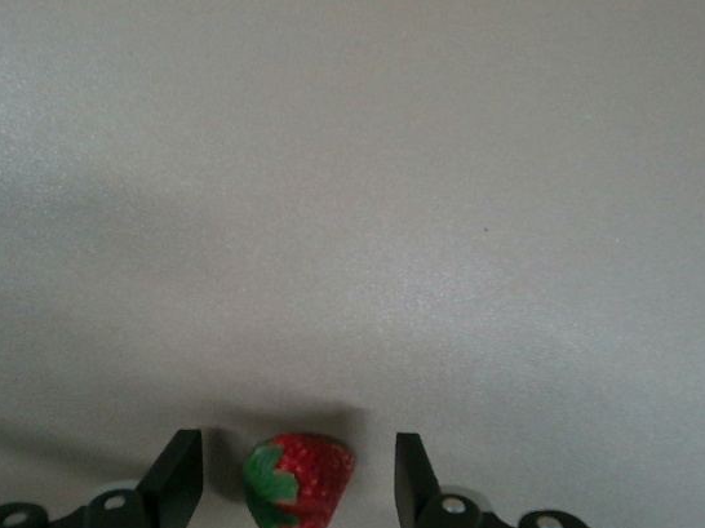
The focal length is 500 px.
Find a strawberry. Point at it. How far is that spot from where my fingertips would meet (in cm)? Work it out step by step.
Where the fingertips would meet: at (298, 473), depth ~ 16.4 cm
Strawberry: at (297, 473), depth ~ 13.9 cm
Forward = object depth - fingertip depth = 13.9 - 16.4 = -2.5 cm
Right of the fingertips ~ 0.1 cm
Down from the fingertips ~ -1.0 cm
Straight-line distance = sqrt(forward**2 + right**2 + down**2) = sqrt((-2.5)**2 + 0.1**2 + (-1.0)**2) = 2.7 cm
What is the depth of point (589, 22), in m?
0.177
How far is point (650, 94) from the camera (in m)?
0.182
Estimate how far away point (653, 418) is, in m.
0.187
